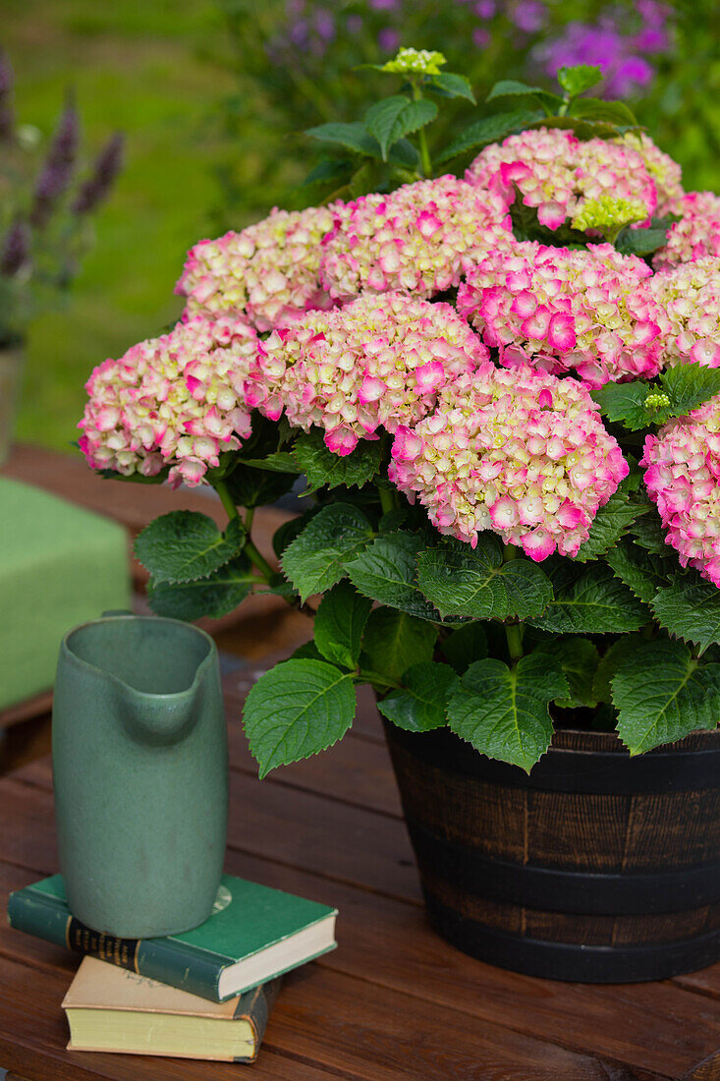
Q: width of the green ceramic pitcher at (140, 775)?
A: 0.11 m
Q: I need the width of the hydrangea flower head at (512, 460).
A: 0.14 m
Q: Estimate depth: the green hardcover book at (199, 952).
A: 1.35 m
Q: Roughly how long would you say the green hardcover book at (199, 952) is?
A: 0.22 m
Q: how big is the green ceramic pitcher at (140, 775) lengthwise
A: 0.21 m
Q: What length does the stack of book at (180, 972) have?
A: 0.21 m
